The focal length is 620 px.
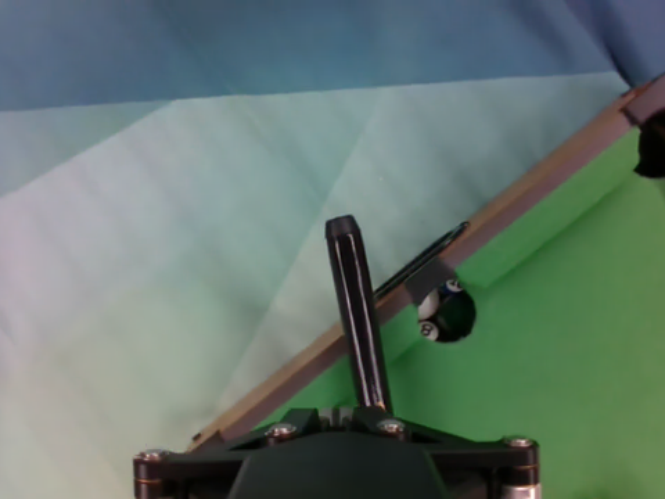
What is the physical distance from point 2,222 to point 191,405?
169 mm

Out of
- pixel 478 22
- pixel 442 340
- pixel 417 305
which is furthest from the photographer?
pixel 478 22

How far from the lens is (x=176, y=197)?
403mm

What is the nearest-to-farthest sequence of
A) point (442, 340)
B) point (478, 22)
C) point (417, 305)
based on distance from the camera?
point (417, 305), point (442, 340), point (478, 22)

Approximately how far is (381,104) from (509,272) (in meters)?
0.135

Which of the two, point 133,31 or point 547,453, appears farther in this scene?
point 133,31

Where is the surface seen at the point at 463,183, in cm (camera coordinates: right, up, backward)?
(8.3, 4.2, -39.6)

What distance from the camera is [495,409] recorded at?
34.6cm

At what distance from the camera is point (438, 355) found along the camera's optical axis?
0.347m

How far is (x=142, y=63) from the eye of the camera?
401mm

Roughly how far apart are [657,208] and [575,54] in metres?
0.115

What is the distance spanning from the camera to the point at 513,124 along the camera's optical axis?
0.394 meters

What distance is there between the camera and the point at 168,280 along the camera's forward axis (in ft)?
1.326

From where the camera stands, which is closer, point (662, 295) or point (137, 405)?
point (662, 295)

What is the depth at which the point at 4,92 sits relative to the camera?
403 mm

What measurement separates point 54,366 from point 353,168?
23.1 centimetres

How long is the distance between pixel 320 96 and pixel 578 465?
0.265m

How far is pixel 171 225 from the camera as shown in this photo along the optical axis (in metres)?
0.403

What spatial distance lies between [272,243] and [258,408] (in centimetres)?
11.1

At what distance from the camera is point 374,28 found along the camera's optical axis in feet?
1.297

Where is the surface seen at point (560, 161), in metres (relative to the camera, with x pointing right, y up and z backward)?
(0.123, 0.047, -0.338)

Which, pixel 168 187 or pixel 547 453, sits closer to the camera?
pixel 547 453

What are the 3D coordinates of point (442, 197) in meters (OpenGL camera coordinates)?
(0.070, 0.033, -0.397)
